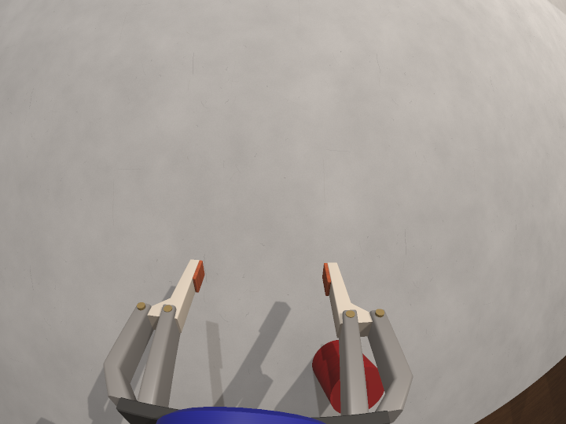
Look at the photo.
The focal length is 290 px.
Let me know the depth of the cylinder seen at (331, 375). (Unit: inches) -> 6.6 inches
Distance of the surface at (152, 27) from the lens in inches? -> 7.6 inches
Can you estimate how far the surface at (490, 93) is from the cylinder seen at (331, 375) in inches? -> 12.8 inches
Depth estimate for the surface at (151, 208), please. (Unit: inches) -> 7.5 inches
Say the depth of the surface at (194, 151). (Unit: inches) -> 7.8 inches
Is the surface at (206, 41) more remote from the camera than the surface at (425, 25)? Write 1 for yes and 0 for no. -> 0
